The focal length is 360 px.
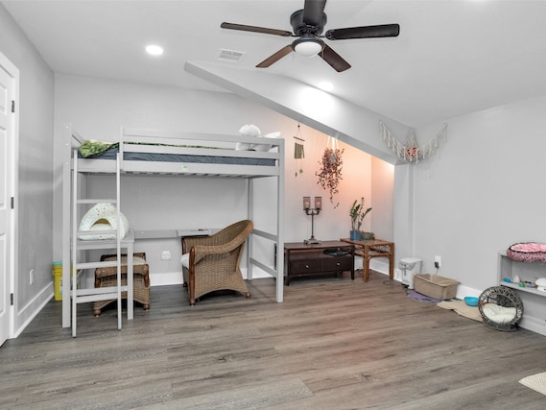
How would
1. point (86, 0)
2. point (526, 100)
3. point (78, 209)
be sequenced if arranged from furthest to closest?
point (78, 209) → point (526, 100) → point (86, 0)

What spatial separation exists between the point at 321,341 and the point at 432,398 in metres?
1.01

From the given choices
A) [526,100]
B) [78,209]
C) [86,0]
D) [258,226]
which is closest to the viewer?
[86,0]

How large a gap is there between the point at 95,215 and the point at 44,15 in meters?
1.71

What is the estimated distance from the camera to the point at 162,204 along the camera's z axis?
480 centimetres

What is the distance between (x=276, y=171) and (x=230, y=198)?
1.33 metres

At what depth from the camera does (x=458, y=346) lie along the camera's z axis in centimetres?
288

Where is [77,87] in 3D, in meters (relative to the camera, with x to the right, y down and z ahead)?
(-2.38, -1.43, 4.48)

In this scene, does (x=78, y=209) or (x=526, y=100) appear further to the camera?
(x=78, y=209)

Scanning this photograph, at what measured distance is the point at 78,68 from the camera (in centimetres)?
423

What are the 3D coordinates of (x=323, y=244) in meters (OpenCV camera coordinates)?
(0.74, 0.57, 5.25)

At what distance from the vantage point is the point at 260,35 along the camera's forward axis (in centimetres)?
314

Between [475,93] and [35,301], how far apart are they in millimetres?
4819

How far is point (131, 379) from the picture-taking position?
2373 mm

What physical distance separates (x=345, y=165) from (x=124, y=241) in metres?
3.61

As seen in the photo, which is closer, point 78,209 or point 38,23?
point 38,23

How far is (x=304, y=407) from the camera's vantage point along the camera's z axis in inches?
81.0

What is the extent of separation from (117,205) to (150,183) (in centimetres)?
158

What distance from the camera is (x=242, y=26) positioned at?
2397mm

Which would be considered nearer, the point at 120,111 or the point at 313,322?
the point at 313,322

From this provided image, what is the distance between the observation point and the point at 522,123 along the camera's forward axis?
3460 millimetres

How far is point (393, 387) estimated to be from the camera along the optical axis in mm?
2274

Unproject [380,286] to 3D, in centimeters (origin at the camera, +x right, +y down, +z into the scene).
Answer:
(142, 107, 473)
